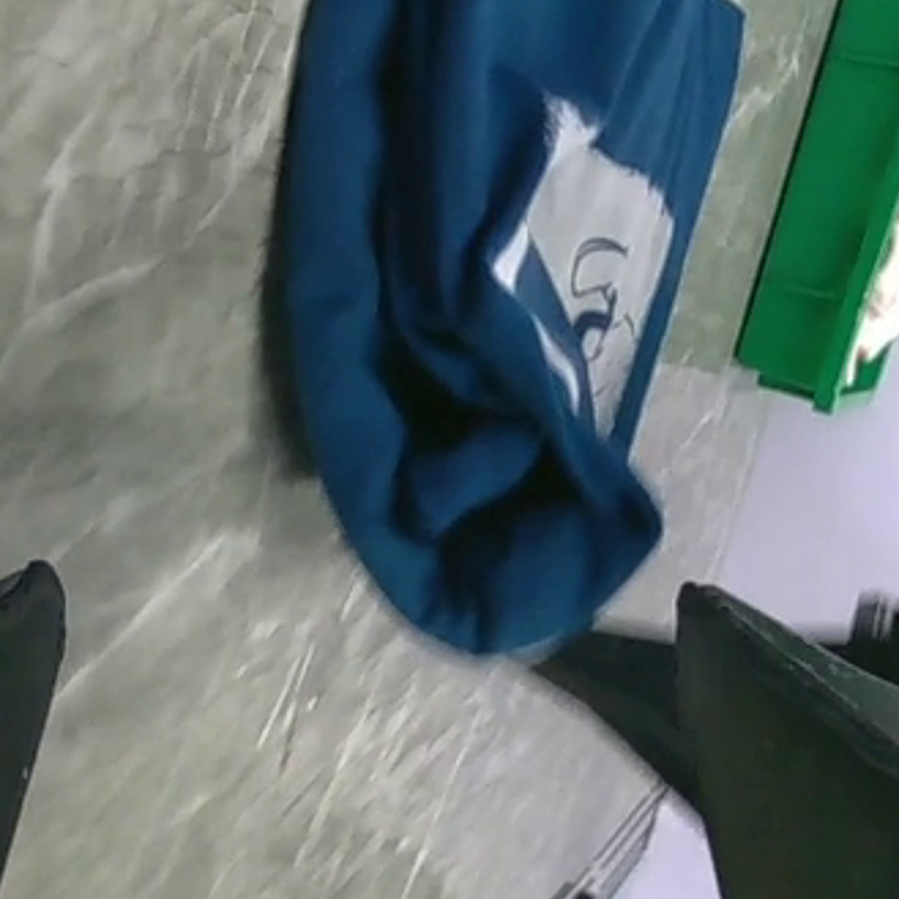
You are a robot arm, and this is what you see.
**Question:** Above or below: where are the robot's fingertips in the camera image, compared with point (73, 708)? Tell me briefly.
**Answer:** In the camera image, the robot's fingertips are above point (73, 708).

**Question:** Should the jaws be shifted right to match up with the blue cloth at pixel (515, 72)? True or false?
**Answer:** true

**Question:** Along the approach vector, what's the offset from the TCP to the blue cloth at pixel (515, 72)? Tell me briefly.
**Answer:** About 4.6 inches along the axis.

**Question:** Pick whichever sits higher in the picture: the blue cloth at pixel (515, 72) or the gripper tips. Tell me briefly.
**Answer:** The blue cloth at pixel (515, 72) is higher in the picture.

